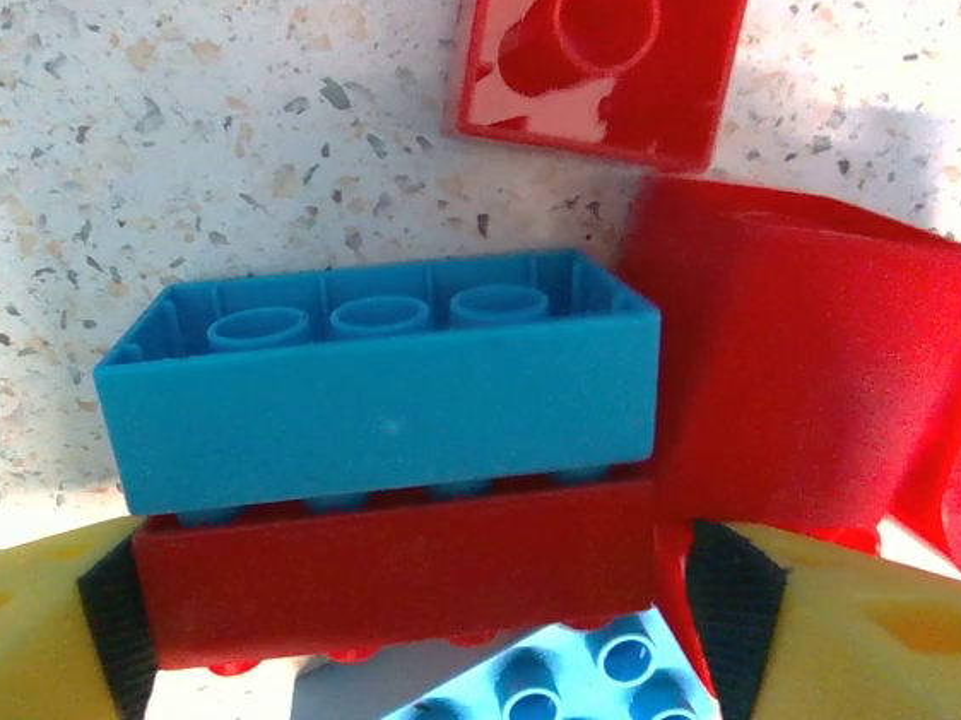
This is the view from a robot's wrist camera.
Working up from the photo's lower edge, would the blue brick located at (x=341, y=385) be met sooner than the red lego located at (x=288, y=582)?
no
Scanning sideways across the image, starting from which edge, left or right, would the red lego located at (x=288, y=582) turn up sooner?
left
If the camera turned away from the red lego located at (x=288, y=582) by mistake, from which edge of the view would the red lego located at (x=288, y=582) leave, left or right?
left
